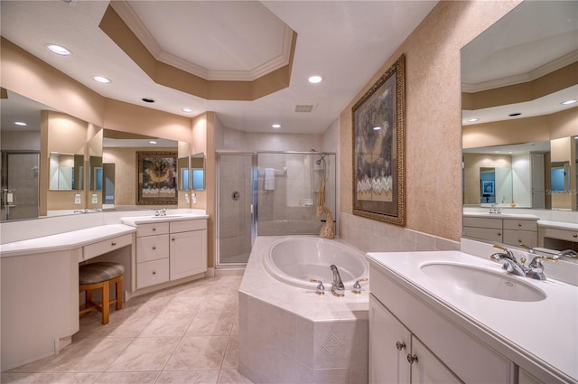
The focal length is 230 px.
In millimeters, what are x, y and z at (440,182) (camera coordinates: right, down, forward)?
(871, -57, 1296)

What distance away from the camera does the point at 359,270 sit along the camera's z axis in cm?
217

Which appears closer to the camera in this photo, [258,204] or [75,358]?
[75,358]

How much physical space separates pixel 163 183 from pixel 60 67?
1.49 meters

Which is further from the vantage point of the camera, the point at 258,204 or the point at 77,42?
the point at 258,204

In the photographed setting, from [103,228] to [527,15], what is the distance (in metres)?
3.46

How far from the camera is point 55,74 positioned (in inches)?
80.8

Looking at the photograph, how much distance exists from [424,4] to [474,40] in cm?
43

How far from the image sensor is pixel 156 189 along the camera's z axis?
3.03m

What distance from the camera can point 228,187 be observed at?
11.4ft

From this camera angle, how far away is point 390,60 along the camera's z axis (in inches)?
70.9

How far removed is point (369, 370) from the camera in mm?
1134

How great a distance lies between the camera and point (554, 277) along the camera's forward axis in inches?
31.5

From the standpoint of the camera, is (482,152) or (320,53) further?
(320,53)

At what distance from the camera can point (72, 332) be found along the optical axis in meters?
1.69

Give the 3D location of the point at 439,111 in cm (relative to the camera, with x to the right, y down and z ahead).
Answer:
(87, -46, 130)

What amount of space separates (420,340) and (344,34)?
1.78 meters

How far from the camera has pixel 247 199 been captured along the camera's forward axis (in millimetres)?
3590

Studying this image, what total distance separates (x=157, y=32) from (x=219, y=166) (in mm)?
1684

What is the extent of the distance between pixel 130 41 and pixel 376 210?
2.53m

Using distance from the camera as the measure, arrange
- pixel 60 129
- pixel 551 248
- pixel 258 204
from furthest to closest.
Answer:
pixel 258 204 → pixel 60 129 → pixel 551 248

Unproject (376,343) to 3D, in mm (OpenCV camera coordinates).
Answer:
(414, 721, 1070)

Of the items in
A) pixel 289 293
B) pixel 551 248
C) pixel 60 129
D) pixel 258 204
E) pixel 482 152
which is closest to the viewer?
pixel 551 248
